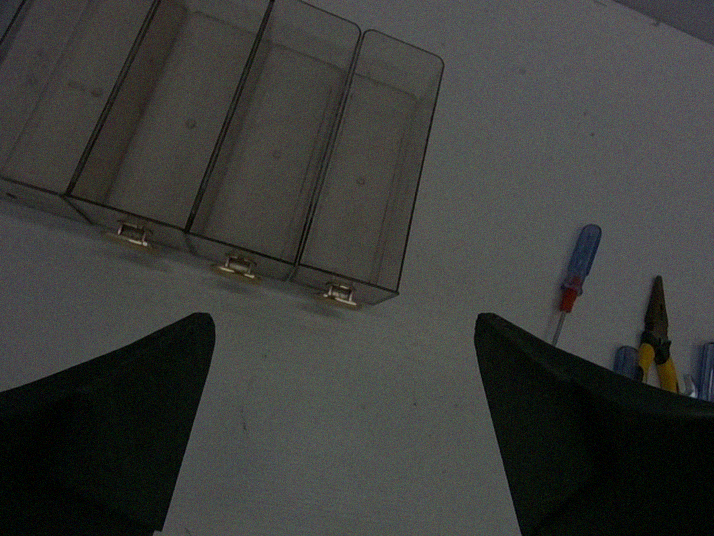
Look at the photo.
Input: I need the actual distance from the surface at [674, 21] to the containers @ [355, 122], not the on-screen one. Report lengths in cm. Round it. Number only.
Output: 47
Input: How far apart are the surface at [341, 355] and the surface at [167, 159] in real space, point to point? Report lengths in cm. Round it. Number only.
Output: 22
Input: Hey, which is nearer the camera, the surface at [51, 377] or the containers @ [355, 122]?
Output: surface at [51, 377]
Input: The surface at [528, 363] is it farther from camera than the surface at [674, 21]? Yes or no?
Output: No
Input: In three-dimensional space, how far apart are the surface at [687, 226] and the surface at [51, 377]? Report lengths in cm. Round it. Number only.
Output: 60
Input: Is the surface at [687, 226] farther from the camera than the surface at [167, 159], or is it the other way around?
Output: surface at [687, 226]
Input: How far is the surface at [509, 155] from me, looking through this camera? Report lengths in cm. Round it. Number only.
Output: 45
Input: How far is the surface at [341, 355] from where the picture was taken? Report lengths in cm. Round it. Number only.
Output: 37
